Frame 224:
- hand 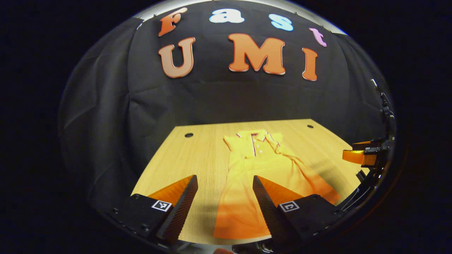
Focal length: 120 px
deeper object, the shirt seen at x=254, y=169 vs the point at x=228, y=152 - The point at x=228, y=152.
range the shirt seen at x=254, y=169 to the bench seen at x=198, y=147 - 11.6 inches.
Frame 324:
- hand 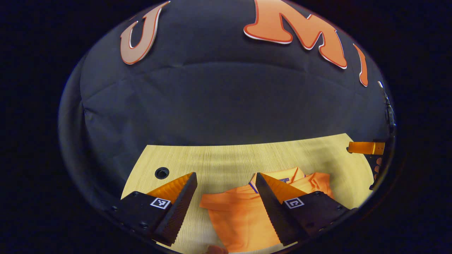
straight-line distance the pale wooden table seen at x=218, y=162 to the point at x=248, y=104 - 9.1 inches.
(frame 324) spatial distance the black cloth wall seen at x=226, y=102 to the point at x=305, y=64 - 11.3 inches.
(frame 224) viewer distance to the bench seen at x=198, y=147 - 20.9 inches.
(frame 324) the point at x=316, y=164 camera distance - 11.5 inches.
